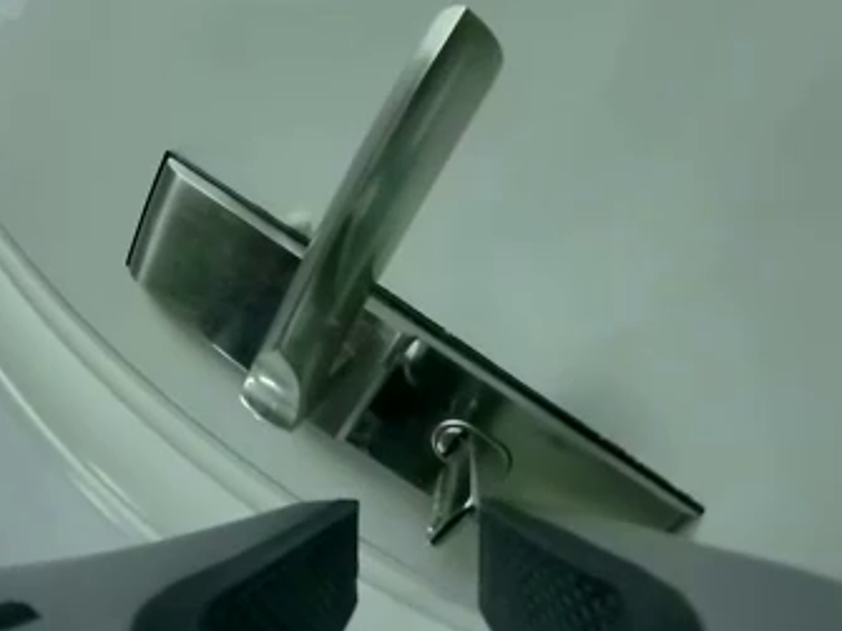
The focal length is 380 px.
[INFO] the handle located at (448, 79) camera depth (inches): 3.2
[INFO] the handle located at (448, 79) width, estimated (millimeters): 21
